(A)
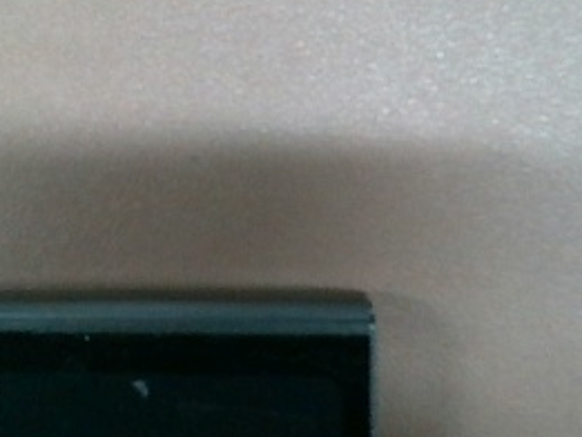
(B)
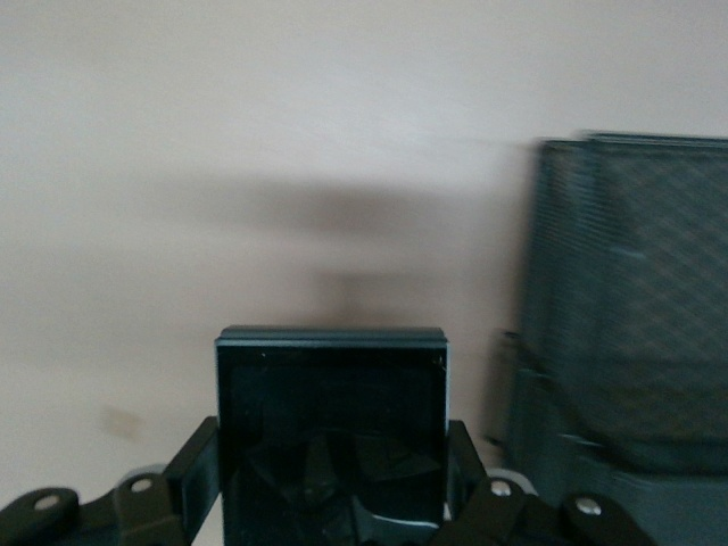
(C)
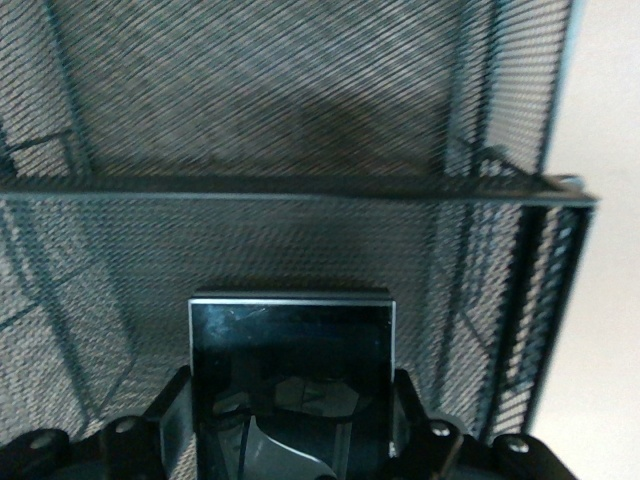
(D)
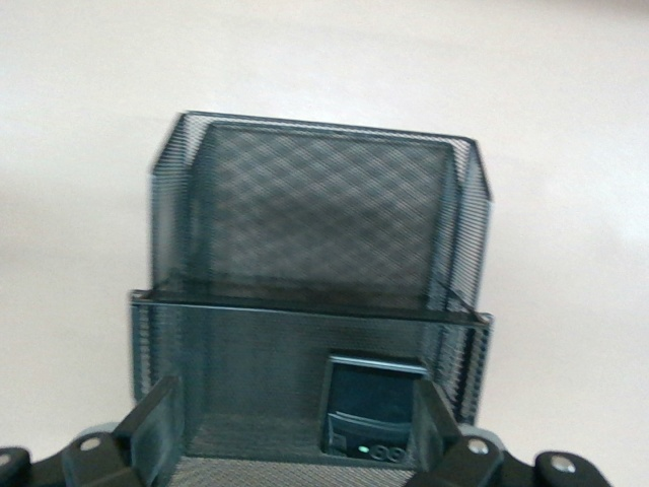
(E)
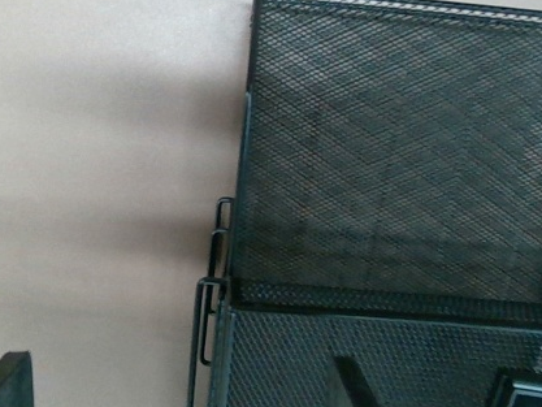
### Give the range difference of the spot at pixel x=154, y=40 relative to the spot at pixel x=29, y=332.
-5.3 cm

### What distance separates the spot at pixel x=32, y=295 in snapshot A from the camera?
14.4 cm

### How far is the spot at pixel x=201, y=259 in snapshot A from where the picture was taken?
14.6 cm

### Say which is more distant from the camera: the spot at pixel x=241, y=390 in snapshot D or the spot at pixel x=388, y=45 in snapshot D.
the spot at pixel x=241, y=390 in snapshot D

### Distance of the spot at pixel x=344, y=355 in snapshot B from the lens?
13.4 cm

